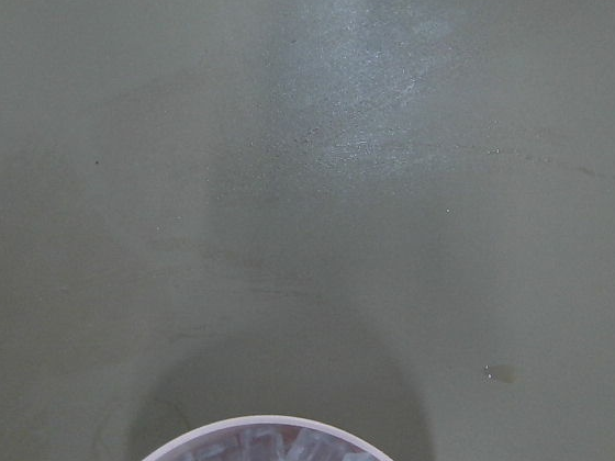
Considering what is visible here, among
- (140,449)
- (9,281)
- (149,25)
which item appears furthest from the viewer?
(149,25)

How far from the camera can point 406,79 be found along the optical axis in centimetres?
38.0

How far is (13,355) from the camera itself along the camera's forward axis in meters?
0.359

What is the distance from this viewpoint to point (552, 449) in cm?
32.9

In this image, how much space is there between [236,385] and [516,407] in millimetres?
188

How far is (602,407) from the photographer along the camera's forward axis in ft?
1.087

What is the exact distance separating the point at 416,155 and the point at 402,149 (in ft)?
0.036

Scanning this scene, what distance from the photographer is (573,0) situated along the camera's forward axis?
0.384 meters

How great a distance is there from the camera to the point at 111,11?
40.3 cm

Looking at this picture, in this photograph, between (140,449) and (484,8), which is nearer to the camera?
(140,449)

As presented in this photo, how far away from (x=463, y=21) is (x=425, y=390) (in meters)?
0.274

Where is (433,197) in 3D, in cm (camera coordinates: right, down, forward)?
(9.0, -2.4, 36.3)

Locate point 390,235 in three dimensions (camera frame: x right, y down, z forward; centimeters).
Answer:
(5.9, 0.4, 36.0)

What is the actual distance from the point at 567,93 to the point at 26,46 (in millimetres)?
415

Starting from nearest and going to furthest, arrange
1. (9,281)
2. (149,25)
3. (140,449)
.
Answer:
(140,449), (9,281), (149,25)

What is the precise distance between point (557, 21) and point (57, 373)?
0.446 meters

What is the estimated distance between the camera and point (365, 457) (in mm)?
271

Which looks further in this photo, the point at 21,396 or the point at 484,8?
the point at 484,8

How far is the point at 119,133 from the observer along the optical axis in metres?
0.384

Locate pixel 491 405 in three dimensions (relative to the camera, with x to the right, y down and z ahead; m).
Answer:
(0.122, 0.117, 0.336)

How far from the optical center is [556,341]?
340 millimetres

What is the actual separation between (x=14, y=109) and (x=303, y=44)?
0.745 ft
